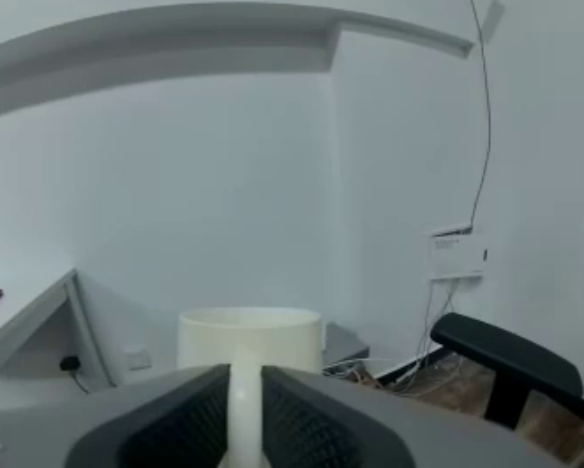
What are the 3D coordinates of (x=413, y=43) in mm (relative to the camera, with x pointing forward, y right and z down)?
(870, 486, -718)

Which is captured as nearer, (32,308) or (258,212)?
(32,308)

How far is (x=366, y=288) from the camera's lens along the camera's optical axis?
0.997m

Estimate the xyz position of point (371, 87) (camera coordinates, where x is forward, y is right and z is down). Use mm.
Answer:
(865, 288, -507)

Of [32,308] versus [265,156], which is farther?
[265,156]

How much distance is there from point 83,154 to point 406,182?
42.93 inches

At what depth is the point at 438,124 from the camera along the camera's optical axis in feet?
3.118

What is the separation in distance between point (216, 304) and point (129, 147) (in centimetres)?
58.3

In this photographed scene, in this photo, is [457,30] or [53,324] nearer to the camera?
[53,324]

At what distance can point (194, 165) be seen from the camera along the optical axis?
75.6 centimetres

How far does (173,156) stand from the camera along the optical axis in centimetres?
72.8

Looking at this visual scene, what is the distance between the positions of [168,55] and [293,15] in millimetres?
398

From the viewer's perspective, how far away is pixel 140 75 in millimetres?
640

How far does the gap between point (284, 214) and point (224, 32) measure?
2.043ft

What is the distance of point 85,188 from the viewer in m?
0.649

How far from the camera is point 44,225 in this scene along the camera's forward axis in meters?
0.619

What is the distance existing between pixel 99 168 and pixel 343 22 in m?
0.905

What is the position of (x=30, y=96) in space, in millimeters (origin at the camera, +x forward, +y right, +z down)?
(527, -783, -438)

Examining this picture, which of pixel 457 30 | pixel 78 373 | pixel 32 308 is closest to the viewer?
pixel 32 308

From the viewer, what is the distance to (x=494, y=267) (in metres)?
1.033

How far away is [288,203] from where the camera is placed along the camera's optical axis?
0.890 meters

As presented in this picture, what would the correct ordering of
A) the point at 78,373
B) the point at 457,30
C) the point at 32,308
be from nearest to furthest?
the point at 32,308 < the point at 78,373 < the point at 457,30

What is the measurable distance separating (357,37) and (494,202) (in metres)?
0.820
